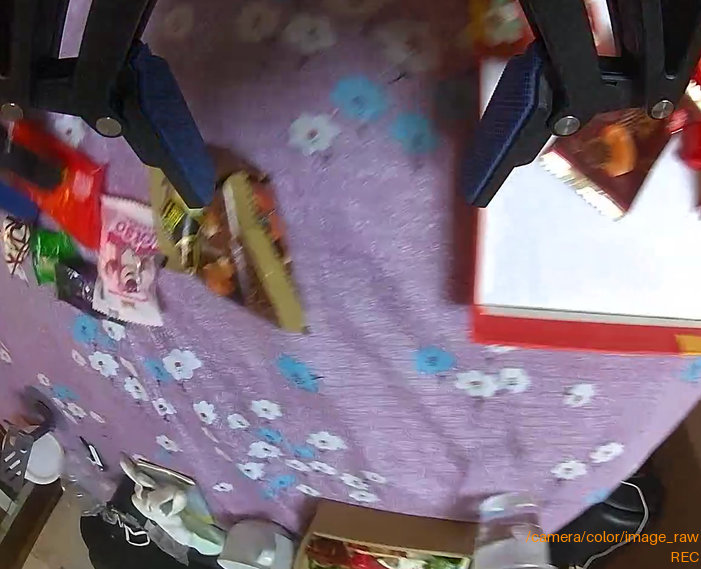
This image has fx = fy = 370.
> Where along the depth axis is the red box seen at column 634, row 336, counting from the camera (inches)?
5.8 in
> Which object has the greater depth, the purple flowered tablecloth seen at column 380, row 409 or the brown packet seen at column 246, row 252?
the purple flowered tablecloth
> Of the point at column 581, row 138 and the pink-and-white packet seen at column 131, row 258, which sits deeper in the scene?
the pink-and-white packet seen at column 131, row 258
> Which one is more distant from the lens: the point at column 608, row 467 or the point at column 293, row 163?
the point at column 608, row 467
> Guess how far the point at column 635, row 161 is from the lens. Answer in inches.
4.3 in
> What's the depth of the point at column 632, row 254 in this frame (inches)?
5.5 in
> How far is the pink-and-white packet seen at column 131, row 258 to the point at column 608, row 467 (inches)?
14.2 in
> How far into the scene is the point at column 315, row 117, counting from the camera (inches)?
5.8 in
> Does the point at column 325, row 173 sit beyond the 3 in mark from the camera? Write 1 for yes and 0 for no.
1
